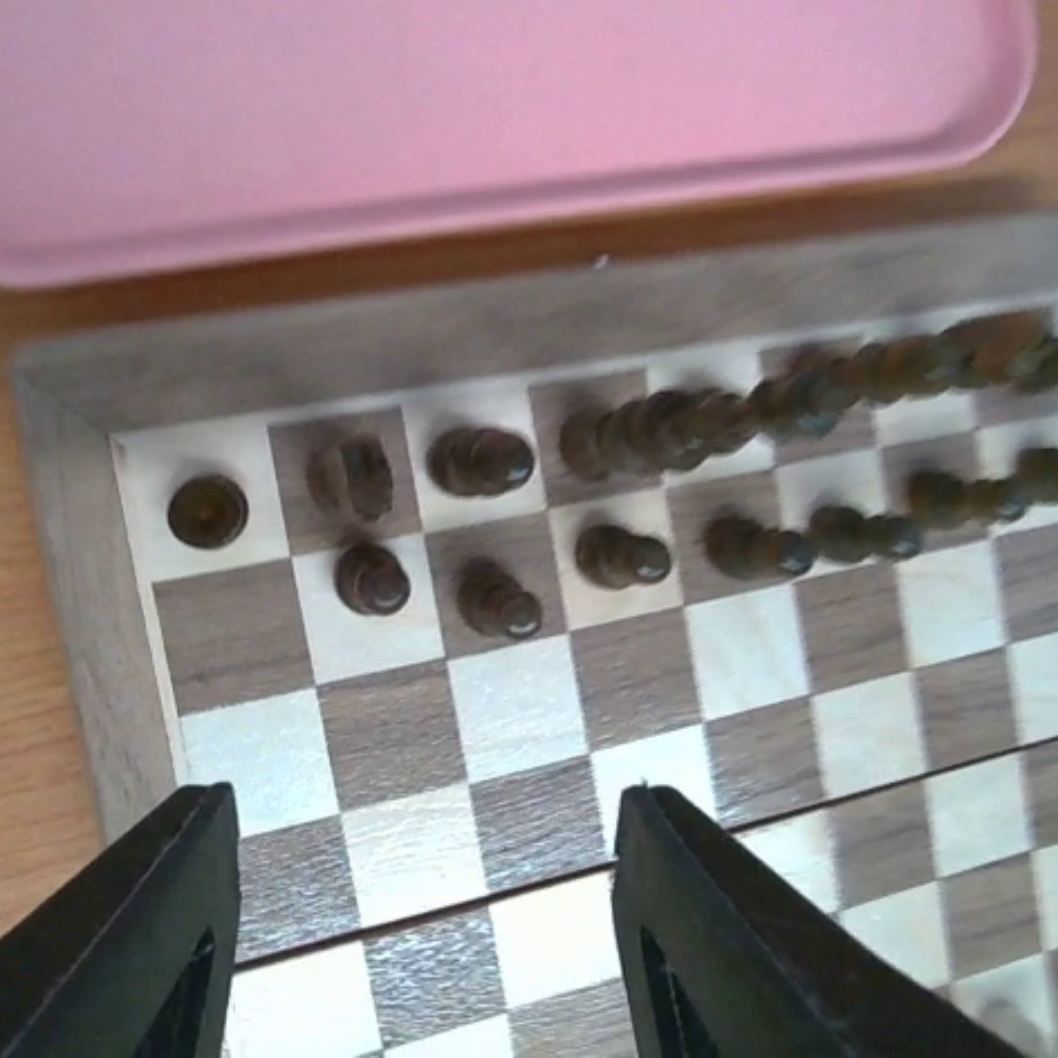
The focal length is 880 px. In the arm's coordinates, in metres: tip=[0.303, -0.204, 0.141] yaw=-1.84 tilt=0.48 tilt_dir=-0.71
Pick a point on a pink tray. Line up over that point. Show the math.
Pink tray: at (61, 133)
Spot straight below the gripper: (330, 673)
Error right in the picture ≈ -0.062 m
Error up in the picture ≈ 0.126 m
Picture right, in the arm's axes = (cos(yaw), sin(yaw)) = (cos(-1.84), sin(-1.84)) = (-0.266, -0.964)
Picture up, in the arm's axes = (-sin(yaw), cos(yaw)) = (0.964, -0.266)
Move = error right × picture right + error up × picture up = -0.062 × (-0.266, -0.964) + 0.126 × (0.964, -0.266) = (0.138, 0.026) m
Goal = tip + move = (0.303, -0.204) + (0.138, 0.026) = (0.441, -0.178) m
Distance to move = √(0.138² + 0.026²) = 0.140 m
Lined up before the move (within 0.02 m)? 0.140 ≥ 0.02, so no
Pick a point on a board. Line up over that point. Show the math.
Board: at (424, 767)
Spot straight below the gripper: (330, 673)
Error right in the picture ≈ 0.022 m
Error up in the picture ≈ -0.023 m
Picture right, in the arm's axes = (cos(yaw), sin(yaw)) = (cos(-1.84), sin(-1.84)) = (-0.266, -0.964)
Picture up, in the arm's axes = (-sin(yaw), cos(yaw)) = (0.964, -0.266)
Move = error right × picture right + error up × picture up = 0.022 × (-0.266, -0.964) + (-0.023) × (0.964, -0.266) = (-0.028, -0.015) m
Goal = tip + move = (0.303, -0.204) + (-0.028, -0.015) = (0.275, -0.219) m
Distance to move = √((-0.028)² + (-0.015)²) = 0.032 m
Lined up before the move (within 0.02 m)? 0.032 ≥ 0.02, so no
